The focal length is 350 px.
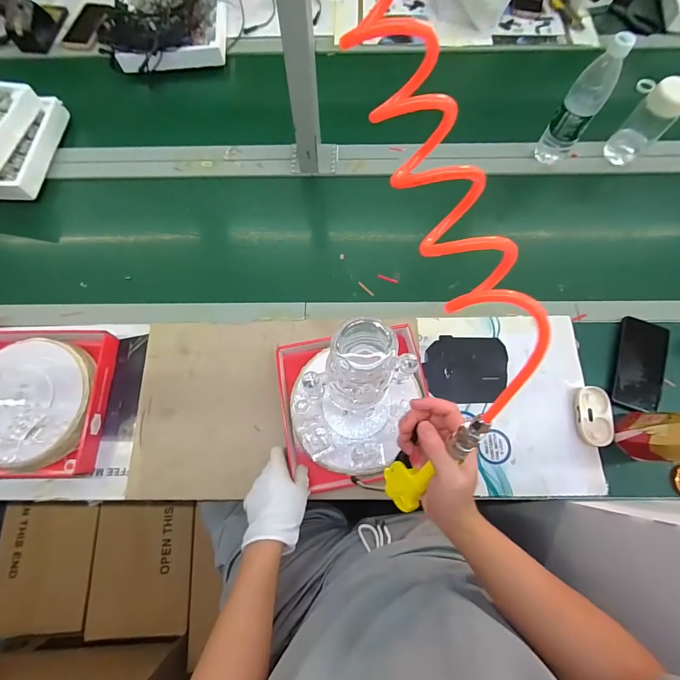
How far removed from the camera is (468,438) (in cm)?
32.9

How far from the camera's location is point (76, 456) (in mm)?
559

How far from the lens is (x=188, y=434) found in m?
0.604

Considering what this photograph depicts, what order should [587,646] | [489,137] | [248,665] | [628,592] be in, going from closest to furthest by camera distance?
[587,646] → [248,665] → [628,592] → [489,137]

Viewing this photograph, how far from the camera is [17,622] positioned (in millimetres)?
838

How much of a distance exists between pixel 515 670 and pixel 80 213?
105.9 centimetres

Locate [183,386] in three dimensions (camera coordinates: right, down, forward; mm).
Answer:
(-276, 81, 624)

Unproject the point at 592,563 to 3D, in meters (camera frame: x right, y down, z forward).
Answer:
(0.368, 0.326, 0.515)

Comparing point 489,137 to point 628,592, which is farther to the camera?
point 489,137

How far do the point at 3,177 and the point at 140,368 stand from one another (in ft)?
1.605

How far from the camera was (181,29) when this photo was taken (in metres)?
0.806

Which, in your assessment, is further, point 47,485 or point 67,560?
point 67,560

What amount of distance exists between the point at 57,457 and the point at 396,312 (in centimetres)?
61.1

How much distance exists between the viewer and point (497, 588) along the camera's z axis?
0.337 m

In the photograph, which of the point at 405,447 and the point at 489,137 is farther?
the point at 489,137

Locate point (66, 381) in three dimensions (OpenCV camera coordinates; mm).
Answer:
(-452, 69, 583)

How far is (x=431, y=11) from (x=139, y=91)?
757 millimetres

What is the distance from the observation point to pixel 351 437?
1.804 ft

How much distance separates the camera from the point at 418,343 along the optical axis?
0.640 meters

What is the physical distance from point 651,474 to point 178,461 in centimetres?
79.0

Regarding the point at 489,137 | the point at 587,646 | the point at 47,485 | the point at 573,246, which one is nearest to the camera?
the point at 587,646

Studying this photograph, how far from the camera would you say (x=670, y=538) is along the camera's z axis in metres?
0.388

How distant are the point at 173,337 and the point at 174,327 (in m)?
0.019
